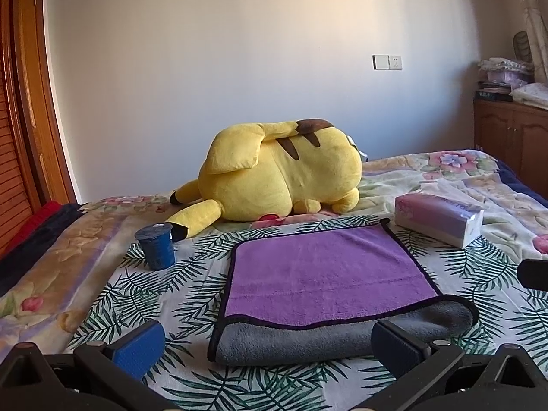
If you walked around to the far side and faced the camera, would the grey underside seen at <310, 340> be on your left or right relative to the tissue pack seen at <438, 218>? Answer: right
First claim: the blue cup seen at <156, 246> is nearer the camera than the grey underside seen at <310, 340>. Second claim: the grey underside seen at <310, 340> is nearer the camera than the blue cup seen at <156, 246>. Which is false, the first claim or the second claim? Answer: the first claim
To approach the blue cup seen at <156, 246>, should a gripper at the image's centre head left or right in the picture? Answer: left
Rotate the picture 90 degrees clockwise. Does the tissue pack seen at <438, 218> end up below or above the grey underside seen at <310, 340>? Answer: below
If I tell someone standing where the camera is to look right of the yellow plush toy seen at <280, 174> to find the blue cup seen at <156, 246>, is that correct advice? Answer: no
If the blue cup seen at <156, 246> were picked up and set down right beside the grey underside seen at <310, 340>, would it have moved mostly toward the camera or away from the camera? Answer: toward the camera
